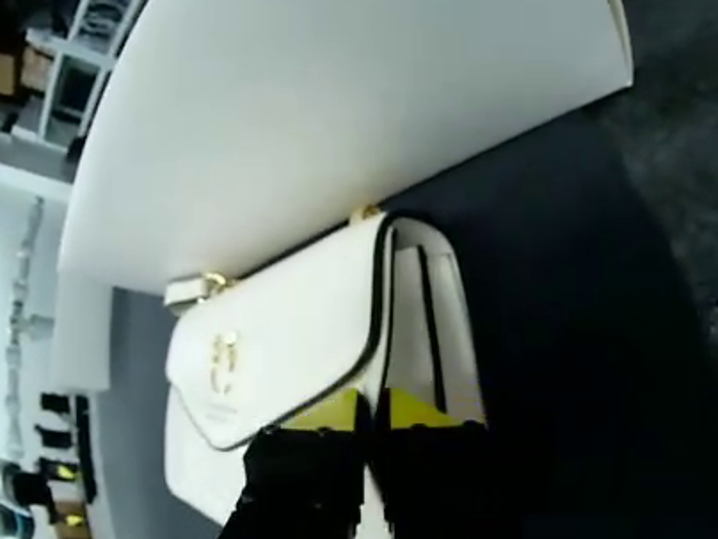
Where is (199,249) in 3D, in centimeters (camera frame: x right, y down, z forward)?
(-10.1, -1.1, 22.4)

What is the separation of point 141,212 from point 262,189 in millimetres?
73

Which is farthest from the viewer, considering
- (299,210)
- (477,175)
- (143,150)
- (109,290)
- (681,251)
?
(109,290)

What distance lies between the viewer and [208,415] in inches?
6.29

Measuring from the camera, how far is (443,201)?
6.64 inches

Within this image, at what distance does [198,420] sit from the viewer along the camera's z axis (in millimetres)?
166

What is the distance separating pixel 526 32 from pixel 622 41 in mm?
40

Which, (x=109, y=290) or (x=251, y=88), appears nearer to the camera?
(x=251, y=88)

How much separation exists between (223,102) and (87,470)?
2.297 meters

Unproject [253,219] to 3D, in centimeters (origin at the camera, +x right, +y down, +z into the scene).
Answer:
(-5.7, -2.6, 19.6)

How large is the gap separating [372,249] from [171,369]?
16.3 centimetres

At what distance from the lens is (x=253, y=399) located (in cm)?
13.8

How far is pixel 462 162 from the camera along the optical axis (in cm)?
16.5

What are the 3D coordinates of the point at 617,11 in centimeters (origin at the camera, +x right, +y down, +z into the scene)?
(8.3, -8.1, 7.8)

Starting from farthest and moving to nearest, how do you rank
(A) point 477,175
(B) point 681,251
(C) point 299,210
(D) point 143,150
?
(C) point 299,210
(A) point 477,175
(D) point 143,150
(B) point 681,251

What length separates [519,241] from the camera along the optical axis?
140 mm

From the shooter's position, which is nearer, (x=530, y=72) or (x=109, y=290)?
(x=530, y=72)

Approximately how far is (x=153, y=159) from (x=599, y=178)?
0.180 meters

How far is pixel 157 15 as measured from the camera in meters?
0.077

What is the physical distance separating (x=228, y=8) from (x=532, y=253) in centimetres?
13.4

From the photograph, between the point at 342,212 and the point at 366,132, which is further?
the point at 342,212

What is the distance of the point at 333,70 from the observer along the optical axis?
4.23 inches

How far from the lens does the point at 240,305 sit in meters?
0.170
